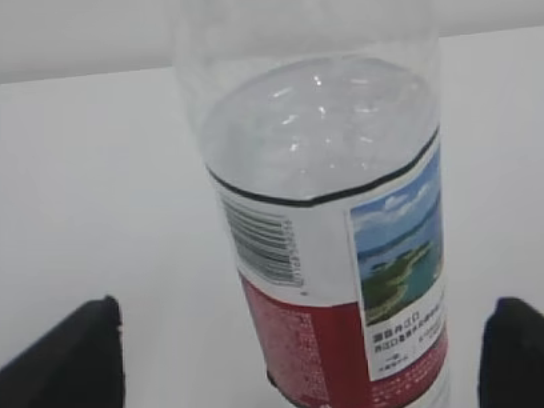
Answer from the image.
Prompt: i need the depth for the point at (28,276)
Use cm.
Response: 33.4 centimetres

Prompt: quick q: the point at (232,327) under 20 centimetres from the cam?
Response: nope

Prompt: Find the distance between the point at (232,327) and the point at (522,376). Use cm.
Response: 19.8 centimetres

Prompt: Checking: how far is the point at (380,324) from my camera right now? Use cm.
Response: 17.6 centimetres

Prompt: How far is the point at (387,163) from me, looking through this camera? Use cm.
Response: 14.6 centimetres

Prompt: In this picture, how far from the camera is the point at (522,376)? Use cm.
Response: 9.6 centimetres

